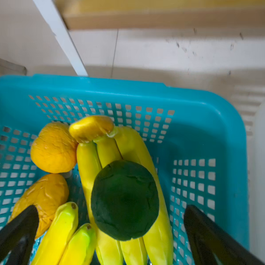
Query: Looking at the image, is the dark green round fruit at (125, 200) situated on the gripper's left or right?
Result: right
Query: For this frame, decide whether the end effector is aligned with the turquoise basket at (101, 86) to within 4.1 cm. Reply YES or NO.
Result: NO.
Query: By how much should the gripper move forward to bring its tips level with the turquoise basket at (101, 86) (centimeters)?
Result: 8.4
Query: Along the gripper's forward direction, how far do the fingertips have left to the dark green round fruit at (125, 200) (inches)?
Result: 1.1
